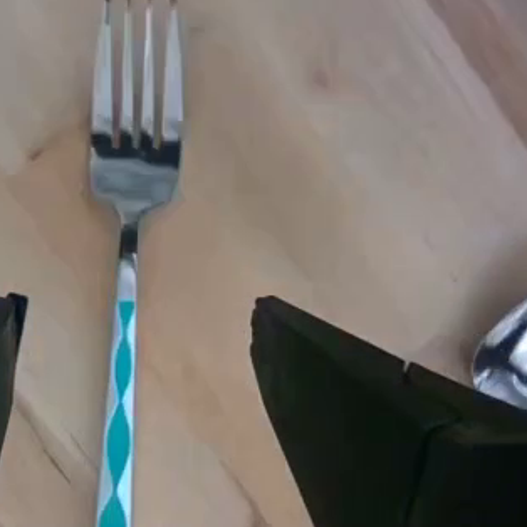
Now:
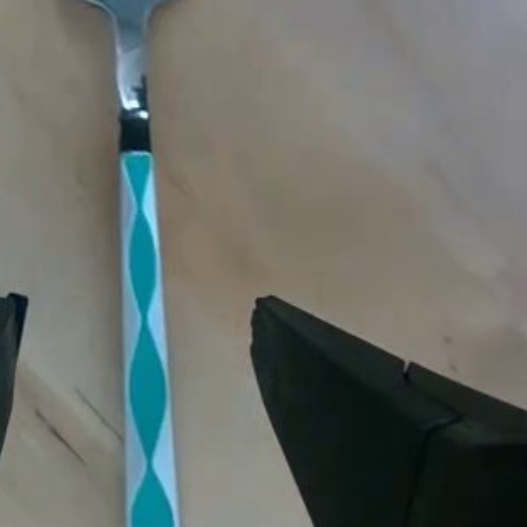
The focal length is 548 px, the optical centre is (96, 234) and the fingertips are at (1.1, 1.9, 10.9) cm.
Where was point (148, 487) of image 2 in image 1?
[112, 506]
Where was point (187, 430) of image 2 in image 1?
[142, 470]
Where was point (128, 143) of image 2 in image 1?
[121, 291]
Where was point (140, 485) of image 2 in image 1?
[107, 505]
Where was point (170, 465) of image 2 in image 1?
[128, 494]
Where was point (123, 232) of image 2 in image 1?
[113, 349]
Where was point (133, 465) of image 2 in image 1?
[104, 492]
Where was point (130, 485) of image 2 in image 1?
[100, 505]
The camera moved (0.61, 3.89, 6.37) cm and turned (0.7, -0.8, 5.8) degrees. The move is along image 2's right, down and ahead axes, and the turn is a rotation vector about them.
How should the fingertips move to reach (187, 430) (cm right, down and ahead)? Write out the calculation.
Same point in image 1: (142, 470)
Lens distortion: small
Without the rotation = (142, 470) rotated by (-0.7, 0.8, -5.8) degrees = (174, 472)
Parallax in y = 472 - 430 = 42 px
Pixels from centre = 472 - 234 = 238 px
Depth = (focal length × move down - pixels from centre × move ahead) / parallax = (548 × 3.89 - 238 × 6.37) / 42 = (2131.72 - 1516.06) / 42 = 615.66 / 42 = 14.7 cm
Right of the camera = (x - centre x) × depth / focal length = (187 - 96) × 14.7 / 548 = 2.4 cm
Down from the camera = (y - centre y) × depth / focal length = (430 - 234) × 14.7 / 548 = 5.3 cm
Offset = (right, down, depth) - fingertips = (2.4, 5.3, 14.7) - (1.1, 1.9, 10.9) = (1.3, 3.4, 3.8) cm
Would closing now pinch that exact spot? no
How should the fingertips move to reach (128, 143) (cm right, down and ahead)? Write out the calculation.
Same point in image 1: (121, 291)
Lens distortion: small
Without the rotation = (121, 291) rotated by (-0.7, 0.8, -5.8) degrees = (135, 295)
Parallax in y = 295 - 143 = 152 px
Pixels from centre = 295 - 234 = 61 px
Depth = (focal length × move down - pixels from centre × move ahead) / parallax = (548 × 3.89 - 61 × 6.37) / 152 = (2131.72 - 388.57) / 152 = 1743.15 / 152 = 11.5 cm
Right of the camera = (x - centre x) × depth / focal length = (128 - 96) × 11.5 / 548 = 0.7 cm
Down from the camera = (y - centre y) × depth / focal length = (143 - 234) × 11.5 / 548 = -1.9 cm
Offset = (right, down, depth) - fingertips = (0.7, -1.9, 11.5) - (1.1, 1.9, 10.9) = (-0.4, -3.8, 0.6) cm
Would closing now pinch that exact spot? no
